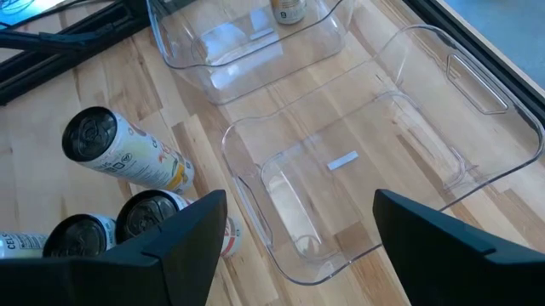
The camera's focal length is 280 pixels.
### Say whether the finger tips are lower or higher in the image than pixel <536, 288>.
higher

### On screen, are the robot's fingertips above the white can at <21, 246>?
yes

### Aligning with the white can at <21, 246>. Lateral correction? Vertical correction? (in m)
0.238 m left / 0.107 m down

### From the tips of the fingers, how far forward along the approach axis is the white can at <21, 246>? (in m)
0.102 m

